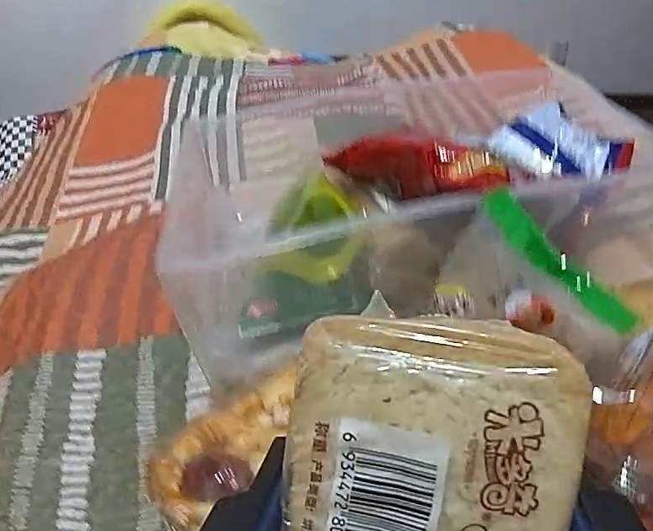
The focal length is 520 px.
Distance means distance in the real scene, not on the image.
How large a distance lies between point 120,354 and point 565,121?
290mm

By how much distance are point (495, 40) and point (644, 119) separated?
1547 mm

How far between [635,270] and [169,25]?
1.50m

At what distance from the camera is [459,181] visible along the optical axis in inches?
8.37

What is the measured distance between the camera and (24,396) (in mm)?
243

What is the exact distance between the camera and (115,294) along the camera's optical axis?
30.2cm

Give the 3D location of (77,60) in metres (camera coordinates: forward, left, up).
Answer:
(1.385, 0.794, 0.637)

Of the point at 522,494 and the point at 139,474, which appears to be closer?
the point at 522,494

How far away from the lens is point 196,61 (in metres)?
0.75

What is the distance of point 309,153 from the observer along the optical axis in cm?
32.7

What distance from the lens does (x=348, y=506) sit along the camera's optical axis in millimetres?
86

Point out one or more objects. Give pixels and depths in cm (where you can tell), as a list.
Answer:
- quilt (29, 310): 30.8 cm
- bread-slice pack (433, 512): 8.1 cm
- clear bin (425, 225)

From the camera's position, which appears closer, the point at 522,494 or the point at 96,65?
the point at 522,494

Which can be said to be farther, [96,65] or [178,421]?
[96,65]

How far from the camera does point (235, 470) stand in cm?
16.4

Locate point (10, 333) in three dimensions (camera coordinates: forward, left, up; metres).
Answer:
(0.301, 0.217, -0.038)

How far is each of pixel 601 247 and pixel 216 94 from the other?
53.7 cm

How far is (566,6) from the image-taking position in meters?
1.56
